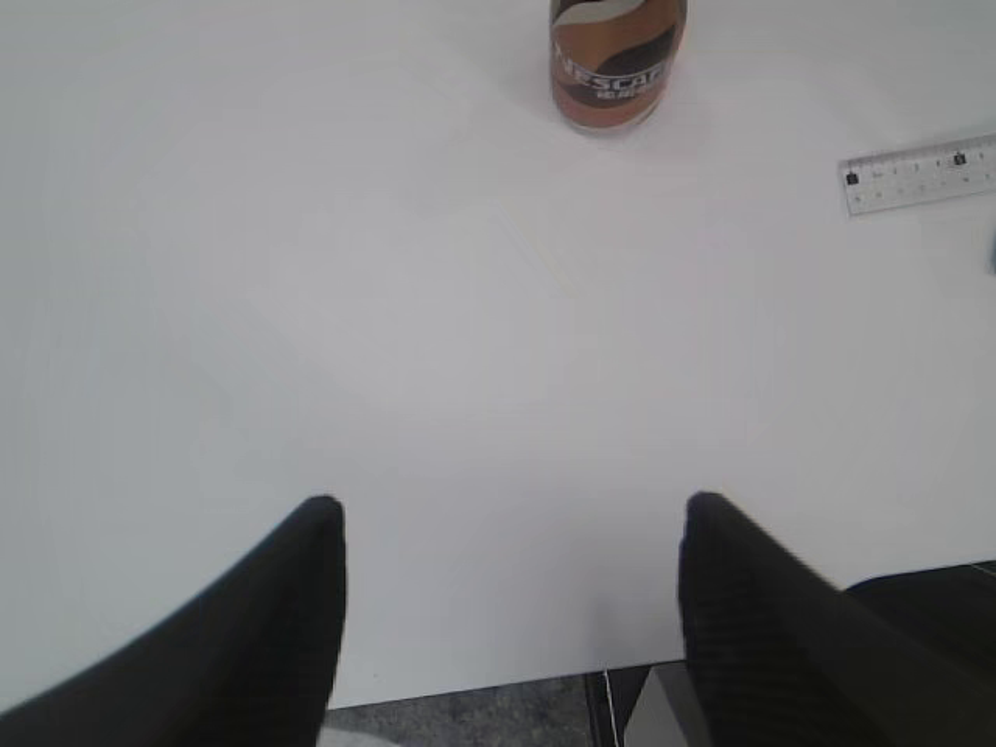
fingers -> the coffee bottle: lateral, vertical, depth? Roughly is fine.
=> Shift 42 mm to the right, 75 mm up and 230 mm forward.
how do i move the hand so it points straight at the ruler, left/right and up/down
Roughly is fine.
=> Jog 191 mm to the right and 14 mm up.
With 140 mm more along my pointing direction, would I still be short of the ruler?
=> yes
